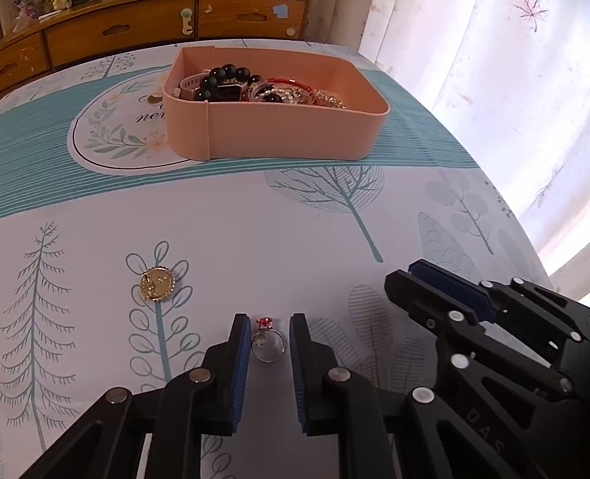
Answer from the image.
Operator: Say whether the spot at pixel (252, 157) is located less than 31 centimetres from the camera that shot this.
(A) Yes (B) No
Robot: A
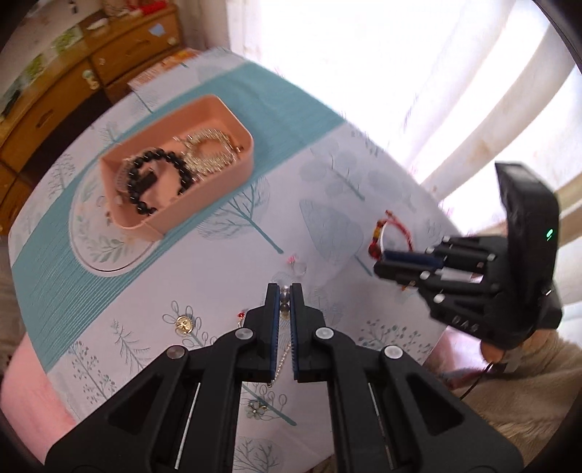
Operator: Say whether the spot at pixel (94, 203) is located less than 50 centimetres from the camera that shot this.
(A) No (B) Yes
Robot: B
